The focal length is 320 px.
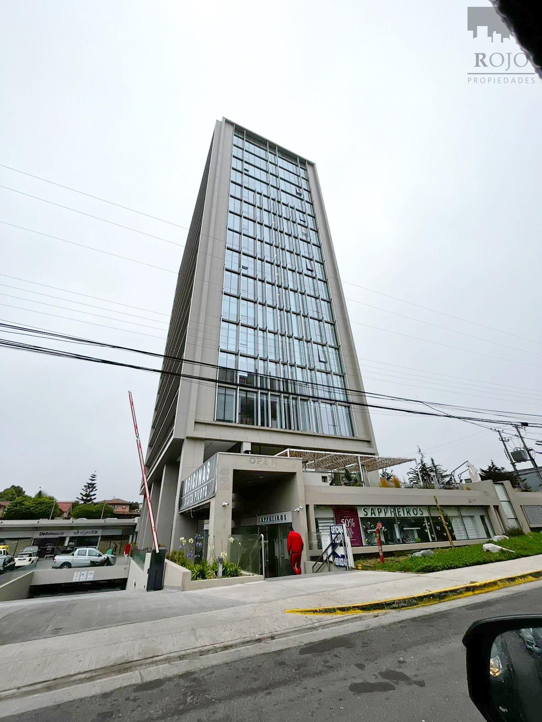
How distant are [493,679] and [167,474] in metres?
32.7

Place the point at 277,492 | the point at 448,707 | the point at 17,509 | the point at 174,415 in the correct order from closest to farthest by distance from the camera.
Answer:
the point at 448,707
the point at 277,492
the point at 174,415
the point at 17,509

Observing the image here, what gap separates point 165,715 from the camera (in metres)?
3.08

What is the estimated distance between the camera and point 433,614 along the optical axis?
5809 millimetres

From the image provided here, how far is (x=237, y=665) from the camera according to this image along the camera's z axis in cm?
409

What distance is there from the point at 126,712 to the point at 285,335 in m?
29.7

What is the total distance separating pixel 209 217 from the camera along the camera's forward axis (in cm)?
3378

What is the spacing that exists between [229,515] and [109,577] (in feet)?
79.3

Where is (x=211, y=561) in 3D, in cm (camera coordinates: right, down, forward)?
(-245, 821, 1296)

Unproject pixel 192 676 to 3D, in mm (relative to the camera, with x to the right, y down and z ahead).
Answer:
(-948, 3823, 3836)

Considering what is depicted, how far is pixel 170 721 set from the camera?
2.97m

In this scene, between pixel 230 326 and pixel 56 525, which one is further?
pixel 56 525

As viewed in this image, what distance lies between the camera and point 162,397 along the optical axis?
138ft

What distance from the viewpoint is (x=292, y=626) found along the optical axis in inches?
211

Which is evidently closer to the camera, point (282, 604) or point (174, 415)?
point (282, 604)

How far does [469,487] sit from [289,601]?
25.0 m

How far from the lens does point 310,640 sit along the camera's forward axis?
481cm

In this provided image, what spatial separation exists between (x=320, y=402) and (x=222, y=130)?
126ft

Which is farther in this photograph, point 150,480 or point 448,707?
point 150,480

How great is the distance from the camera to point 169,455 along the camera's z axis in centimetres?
2914

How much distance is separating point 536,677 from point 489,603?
7.04 meters

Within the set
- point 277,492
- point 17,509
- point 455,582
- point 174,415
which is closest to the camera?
point 455,582

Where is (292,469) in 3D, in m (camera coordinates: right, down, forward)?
(1.14, 5.75, 16.84)
